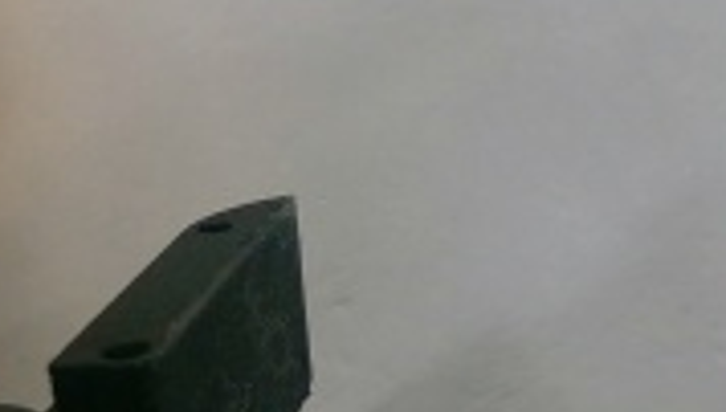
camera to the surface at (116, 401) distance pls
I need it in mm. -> about 76 mm
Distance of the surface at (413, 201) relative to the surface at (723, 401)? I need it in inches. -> about 2.4 in
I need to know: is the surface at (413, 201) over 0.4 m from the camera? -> no
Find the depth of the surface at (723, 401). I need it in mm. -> about 132 mm
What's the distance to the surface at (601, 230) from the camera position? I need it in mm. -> about 149 mm
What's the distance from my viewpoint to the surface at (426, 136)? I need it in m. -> about 0.160 m
